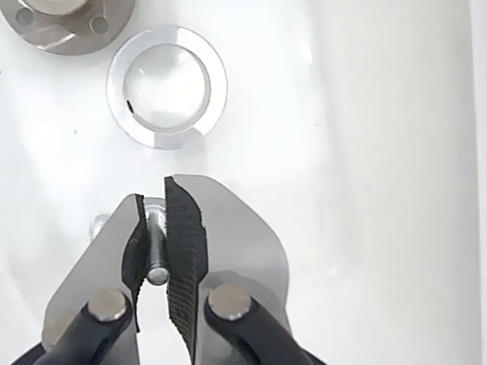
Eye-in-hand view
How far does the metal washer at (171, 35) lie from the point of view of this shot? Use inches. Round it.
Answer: Approximately 7 in
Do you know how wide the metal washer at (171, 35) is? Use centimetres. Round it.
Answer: Approximately 5 cm
